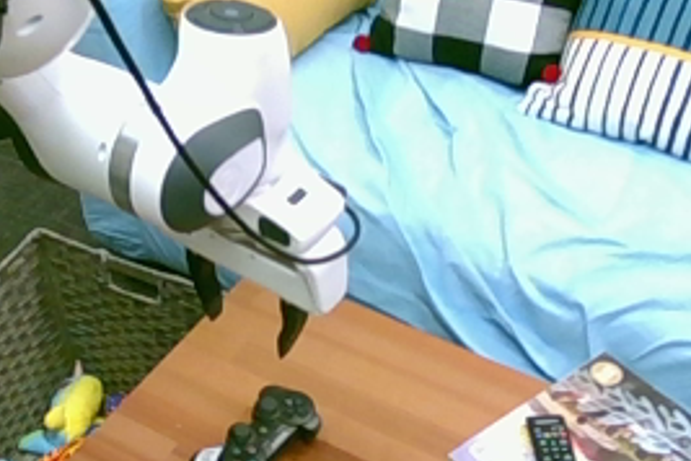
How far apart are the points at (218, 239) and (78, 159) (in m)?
0.20
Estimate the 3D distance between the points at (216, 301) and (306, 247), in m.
0.20
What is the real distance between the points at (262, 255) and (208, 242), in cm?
6.6
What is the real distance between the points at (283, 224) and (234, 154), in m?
0.11
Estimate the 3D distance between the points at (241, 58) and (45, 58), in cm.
22.4
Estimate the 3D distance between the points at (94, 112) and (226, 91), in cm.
9.8
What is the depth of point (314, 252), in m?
0.88
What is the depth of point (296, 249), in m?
0.86
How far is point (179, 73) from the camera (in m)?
0.76
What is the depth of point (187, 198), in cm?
75.1
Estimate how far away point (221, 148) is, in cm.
75.2
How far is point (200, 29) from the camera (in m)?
0.77
